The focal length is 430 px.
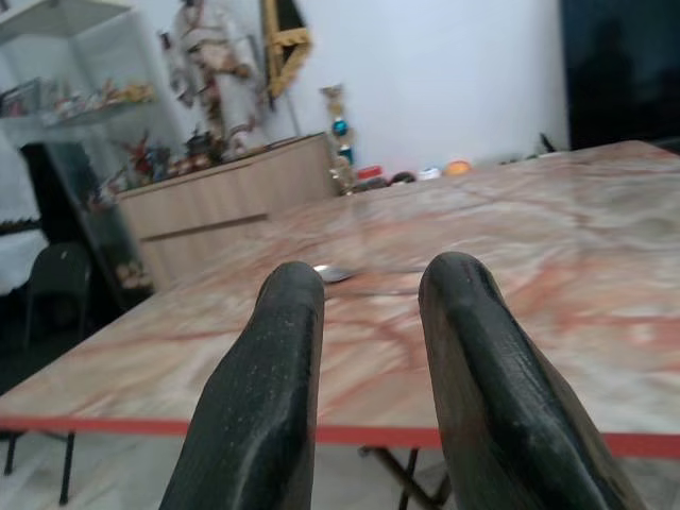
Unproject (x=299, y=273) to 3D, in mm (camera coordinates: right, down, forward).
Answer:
(-10, 4, 98)

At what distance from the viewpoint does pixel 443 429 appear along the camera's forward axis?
9.0 cm

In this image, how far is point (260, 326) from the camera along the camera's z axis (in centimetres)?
7.3

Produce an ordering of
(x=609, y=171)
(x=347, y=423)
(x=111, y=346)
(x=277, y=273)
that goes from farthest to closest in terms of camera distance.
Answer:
(x=609, y=171)
(x=111, y=346)
(x=347, y=423)
(x=277, y=273)

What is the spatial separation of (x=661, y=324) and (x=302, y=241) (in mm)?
588

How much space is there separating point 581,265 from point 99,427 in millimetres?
484

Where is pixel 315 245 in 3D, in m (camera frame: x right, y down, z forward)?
(-0.052, -0.015, 0.751)

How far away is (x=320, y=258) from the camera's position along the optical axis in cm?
67.1

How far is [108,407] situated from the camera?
16.01 inches

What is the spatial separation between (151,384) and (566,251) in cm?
45.6

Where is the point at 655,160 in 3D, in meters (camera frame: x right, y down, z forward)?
(0.530, -0.160, 0.733)

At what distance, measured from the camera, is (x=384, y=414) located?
296 mm

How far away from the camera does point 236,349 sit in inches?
2.76

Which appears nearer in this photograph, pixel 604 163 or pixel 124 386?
pixel 124 386

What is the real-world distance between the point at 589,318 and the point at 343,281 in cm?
28.8

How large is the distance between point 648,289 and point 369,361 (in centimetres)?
24.1

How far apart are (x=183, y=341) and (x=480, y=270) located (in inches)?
18.78

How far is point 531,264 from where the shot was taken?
0.462m

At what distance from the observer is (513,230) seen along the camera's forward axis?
0.572 meters

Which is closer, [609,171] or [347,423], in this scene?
[347,423]

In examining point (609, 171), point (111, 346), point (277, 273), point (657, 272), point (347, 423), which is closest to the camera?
point (277, 273)

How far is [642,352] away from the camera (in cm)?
28.8

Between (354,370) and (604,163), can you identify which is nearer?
(354,370)
